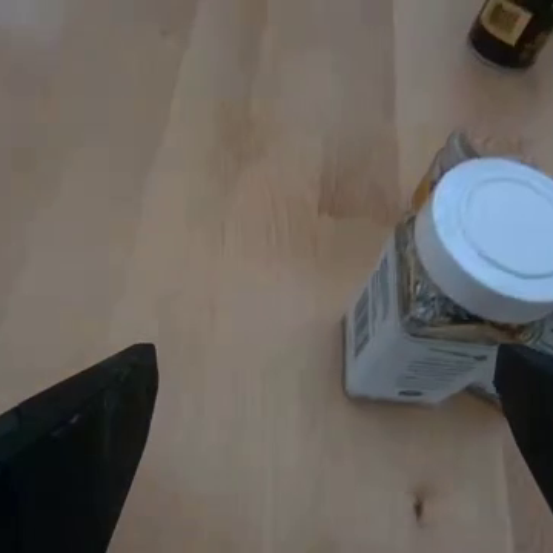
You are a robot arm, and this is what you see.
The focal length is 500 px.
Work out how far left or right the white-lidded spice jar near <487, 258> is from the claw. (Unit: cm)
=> I'd say 4.1 centimetres right.
